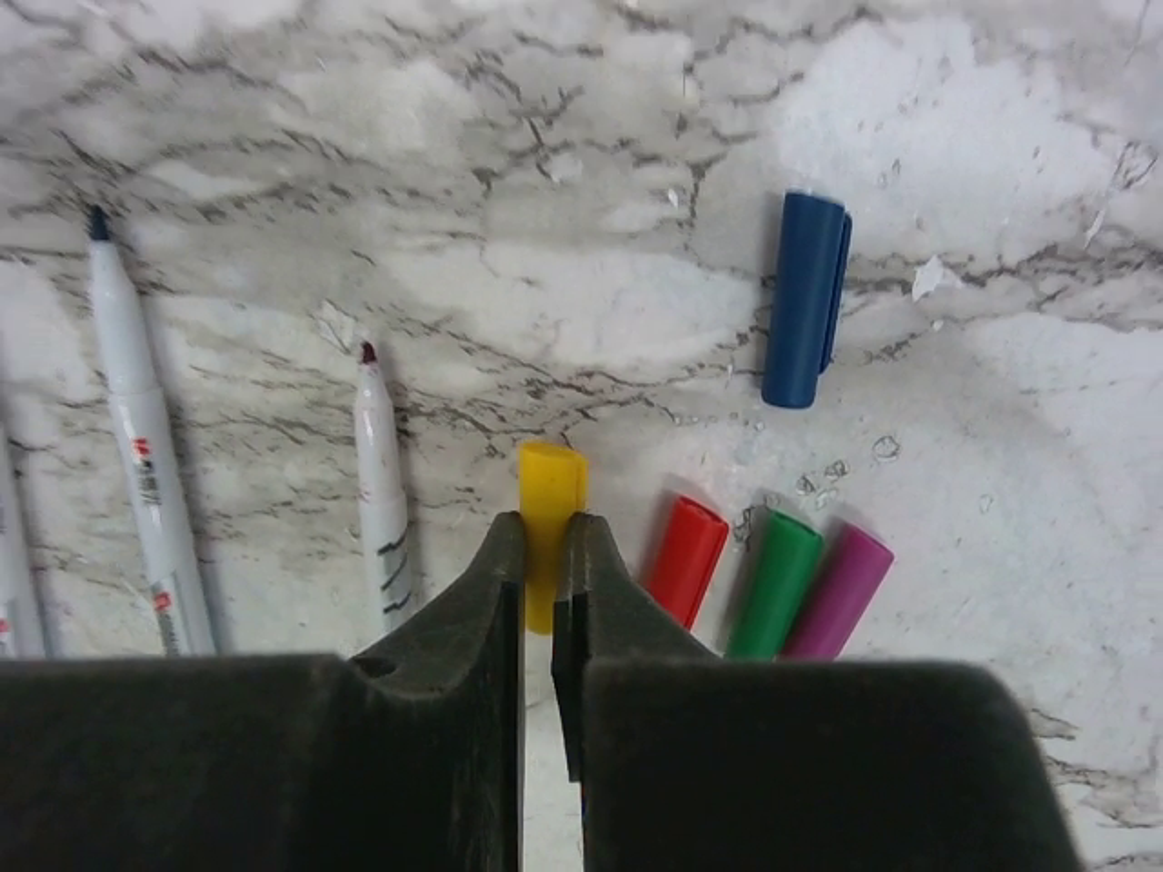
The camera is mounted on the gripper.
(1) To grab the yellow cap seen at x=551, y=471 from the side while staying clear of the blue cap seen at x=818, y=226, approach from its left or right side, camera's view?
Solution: Left.
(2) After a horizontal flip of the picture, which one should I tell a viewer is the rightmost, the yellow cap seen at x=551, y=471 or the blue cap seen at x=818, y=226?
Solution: The yellow cap.
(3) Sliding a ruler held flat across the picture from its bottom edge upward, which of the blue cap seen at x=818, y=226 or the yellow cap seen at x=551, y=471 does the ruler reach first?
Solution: The yellow cap.
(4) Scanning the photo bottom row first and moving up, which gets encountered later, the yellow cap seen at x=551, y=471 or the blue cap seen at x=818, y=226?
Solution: The blue cap.
